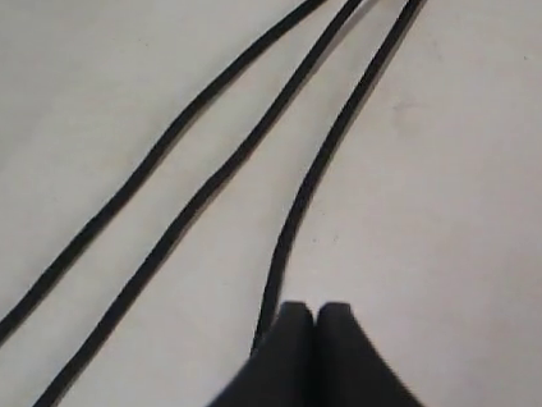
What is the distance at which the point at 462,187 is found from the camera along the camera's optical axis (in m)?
0.304

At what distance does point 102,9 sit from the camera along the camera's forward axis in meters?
0.395

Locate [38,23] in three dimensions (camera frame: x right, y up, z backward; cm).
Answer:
(-14.4, 11.2, -39.8)

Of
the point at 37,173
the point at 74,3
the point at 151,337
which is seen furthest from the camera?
the point at 74,3

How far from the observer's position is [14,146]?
0.362 metres

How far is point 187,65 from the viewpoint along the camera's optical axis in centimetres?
36.5

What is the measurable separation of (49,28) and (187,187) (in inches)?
5.92

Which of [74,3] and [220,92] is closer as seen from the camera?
[220,92]

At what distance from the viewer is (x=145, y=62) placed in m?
0.371

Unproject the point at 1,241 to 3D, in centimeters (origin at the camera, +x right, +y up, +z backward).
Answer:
(-14.0, -1.9, -33.7)

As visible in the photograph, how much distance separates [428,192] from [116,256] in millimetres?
159

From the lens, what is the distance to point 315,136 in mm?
331

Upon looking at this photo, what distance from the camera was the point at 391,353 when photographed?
10.96 inches

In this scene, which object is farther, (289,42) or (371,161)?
(289,42)

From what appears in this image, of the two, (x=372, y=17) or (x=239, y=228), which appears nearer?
(x=239, y=228)

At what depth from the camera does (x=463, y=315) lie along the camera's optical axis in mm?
279

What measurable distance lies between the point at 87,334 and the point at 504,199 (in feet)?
0.686

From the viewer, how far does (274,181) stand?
0.324 metres

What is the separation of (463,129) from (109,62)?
0.207 meters

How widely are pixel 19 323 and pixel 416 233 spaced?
19.6 centimetres

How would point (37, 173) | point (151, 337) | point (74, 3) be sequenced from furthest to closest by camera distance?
1. point (74, 3)
2. point (37, 173)
3. point (151, 337)

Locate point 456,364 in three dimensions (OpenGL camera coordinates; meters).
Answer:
(0.080, -0.069, -0.272)

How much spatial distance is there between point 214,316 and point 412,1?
0.673 ft
